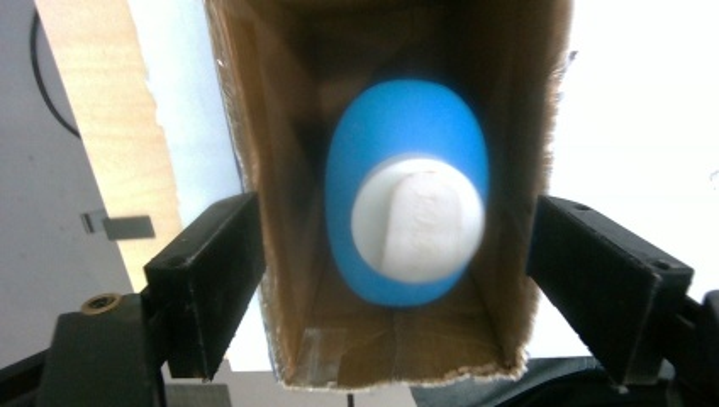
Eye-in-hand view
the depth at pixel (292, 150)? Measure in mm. 172 millimetres
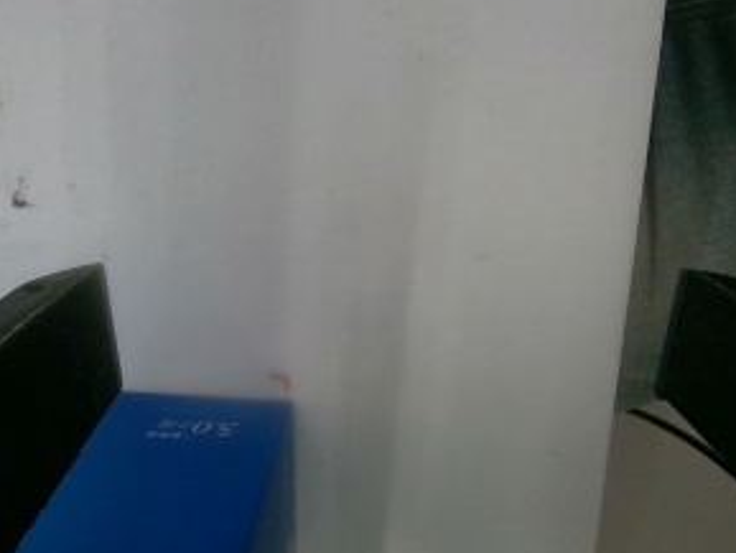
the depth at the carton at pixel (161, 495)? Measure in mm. 181 millimetres
